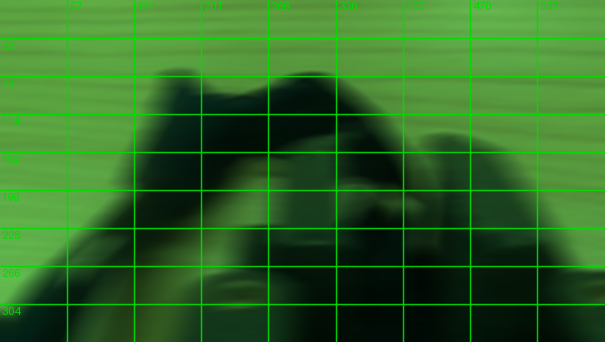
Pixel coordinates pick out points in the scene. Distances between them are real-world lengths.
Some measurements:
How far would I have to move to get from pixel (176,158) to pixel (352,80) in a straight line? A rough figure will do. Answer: 0.04 m
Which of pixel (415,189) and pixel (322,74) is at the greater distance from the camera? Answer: pixel (322,74)
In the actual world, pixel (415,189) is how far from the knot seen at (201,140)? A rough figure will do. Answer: 0.03 m
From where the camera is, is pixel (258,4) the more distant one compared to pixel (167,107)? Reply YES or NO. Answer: YES
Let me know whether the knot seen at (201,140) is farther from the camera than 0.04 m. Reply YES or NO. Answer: YES
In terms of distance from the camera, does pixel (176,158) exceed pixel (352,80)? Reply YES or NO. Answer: NO
